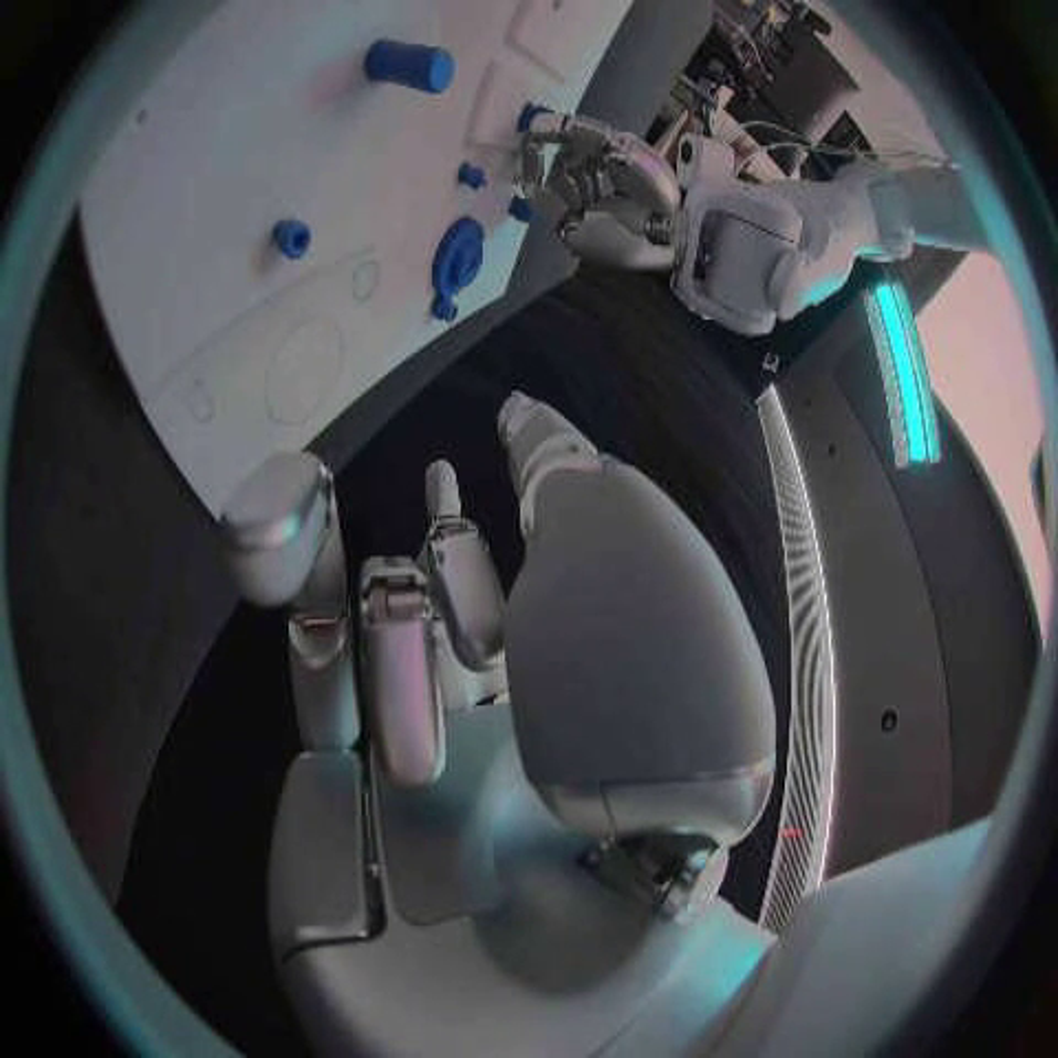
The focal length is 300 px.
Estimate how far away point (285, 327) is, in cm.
11.6
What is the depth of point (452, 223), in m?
0.188
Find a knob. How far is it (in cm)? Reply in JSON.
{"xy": [459, 252], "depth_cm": 20.2}
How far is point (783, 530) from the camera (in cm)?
141.9
